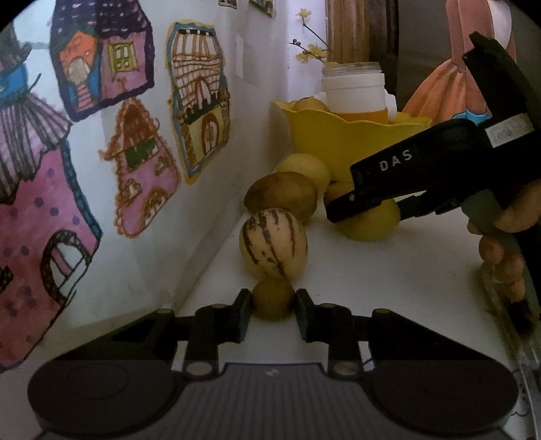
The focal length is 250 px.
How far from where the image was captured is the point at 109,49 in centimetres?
6.4

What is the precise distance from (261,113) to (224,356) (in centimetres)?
24.8

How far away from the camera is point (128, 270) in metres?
0.100

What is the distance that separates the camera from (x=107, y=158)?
80 mm

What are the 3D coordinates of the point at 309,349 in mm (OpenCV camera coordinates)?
(23, 70, 141)

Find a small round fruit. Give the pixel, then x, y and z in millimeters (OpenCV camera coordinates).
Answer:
(273, 302), at (1, 41, 146)

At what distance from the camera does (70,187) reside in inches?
2.60

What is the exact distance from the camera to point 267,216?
168 mm

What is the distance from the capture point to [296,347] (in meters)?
0.142

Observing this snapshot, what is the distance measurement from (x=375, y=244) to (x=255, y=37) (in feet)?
0.826

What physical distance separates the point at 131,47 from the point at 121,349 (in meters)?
0.120

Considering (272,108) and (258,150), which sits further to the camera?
(272,108)

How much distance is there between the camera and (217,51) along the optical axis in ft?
0.480

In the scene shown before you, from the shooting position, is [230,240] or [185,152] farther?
[230,240]

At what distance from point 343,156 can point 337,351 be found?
0.810 feet

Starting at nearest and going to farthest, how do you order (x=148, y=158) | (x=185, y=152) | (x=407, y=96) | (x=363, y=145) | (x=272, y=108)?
(x=148, y=158) → (x=185, y=152) → (x=363, y=145) → (x=272, y=108) → (x=407, y=96)

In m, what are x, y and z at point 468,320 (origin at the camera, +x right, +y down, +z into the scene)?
(0.152, 0.067, 0.142)

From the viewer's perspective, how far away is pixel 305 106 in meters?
0.301
